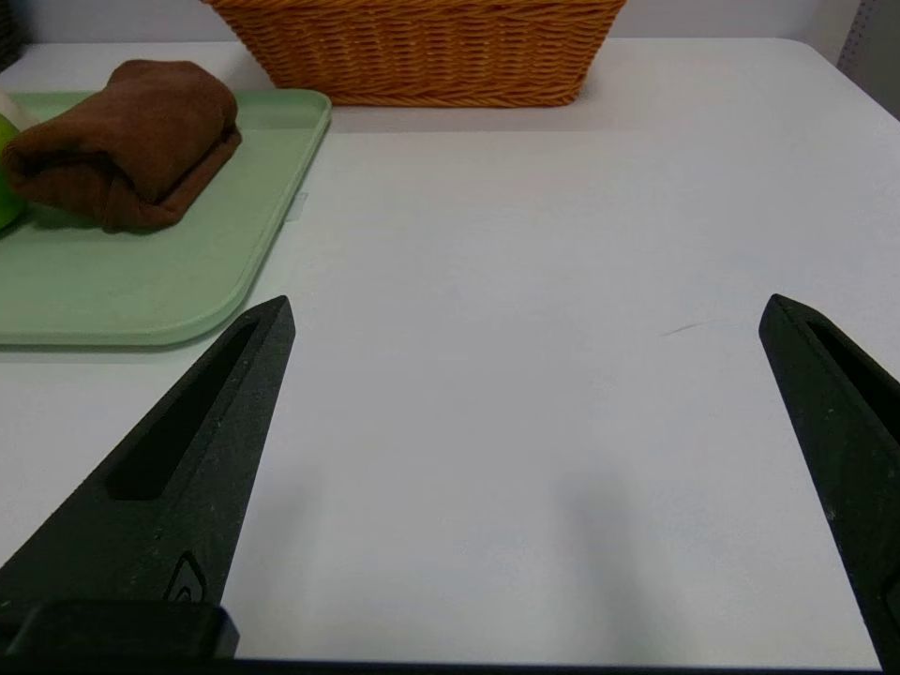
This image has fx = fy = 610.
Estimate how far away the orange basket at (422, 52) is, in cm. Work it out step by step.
Real size: about 23.8 cm
Opposite edges: (251, 53), (596, 53)
Apparent size = 596 - 251 = 345 px
Depth = focal length * real size / apparent size = 610 * 23.8 / 345 = 42.1 cm
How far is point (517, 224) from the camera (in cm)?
32.9
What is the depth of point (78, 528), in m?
0.07
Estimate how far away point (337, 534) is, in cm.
19.5
